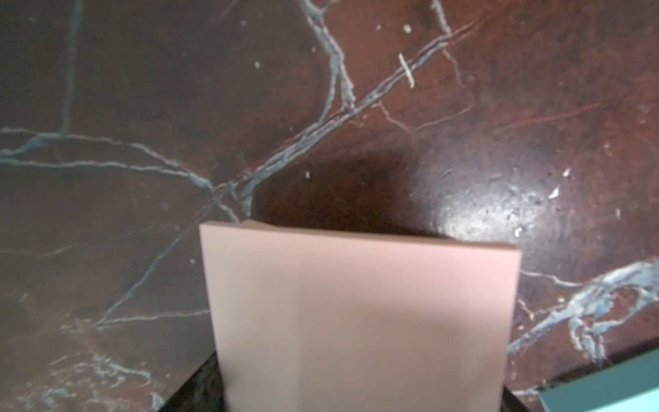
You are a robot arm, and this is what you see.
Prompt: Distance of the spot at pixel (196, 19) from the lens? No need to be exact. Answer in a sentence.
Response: In camera coordinates, the spot at pixel (196, 19) has a depth of 0.08m.

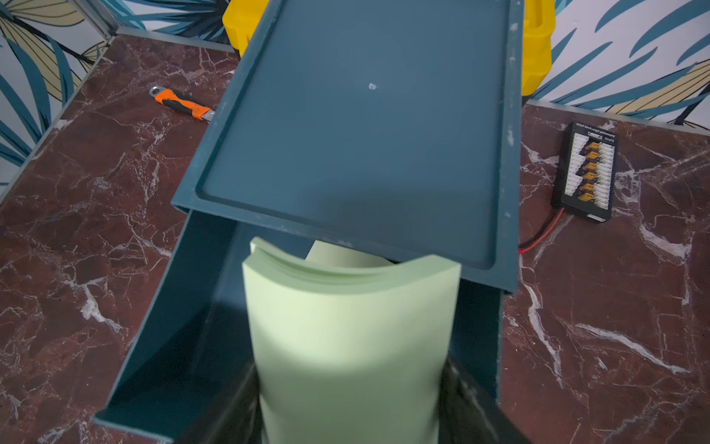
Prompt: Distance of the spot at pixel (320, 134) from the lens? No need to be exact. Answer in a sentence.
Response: In camera coordinates, the spot at pixel (320, 134) has a depth of 0.15m.

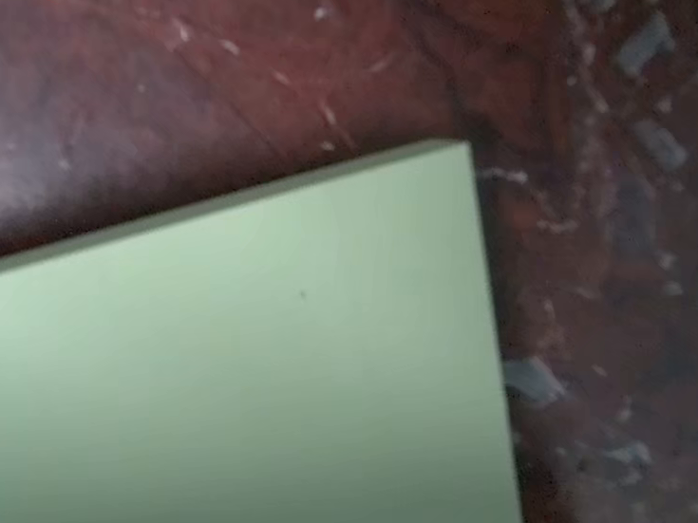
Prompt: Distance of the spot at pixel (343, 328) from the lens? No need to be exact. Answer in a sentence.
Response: In camera coordinates, the spot at pixel (343, 328) has a depth of 0.08m.

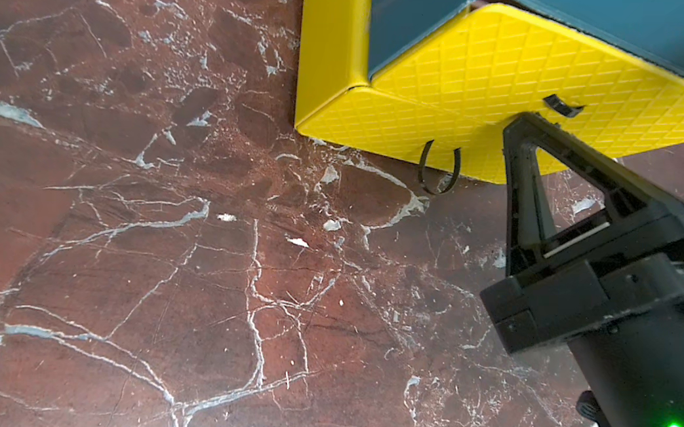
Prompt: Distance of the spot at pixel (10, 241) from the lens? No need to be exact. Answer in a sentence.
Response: In camera coordinates, the spot at pixel (10, 241) has a depth of 0.19m.

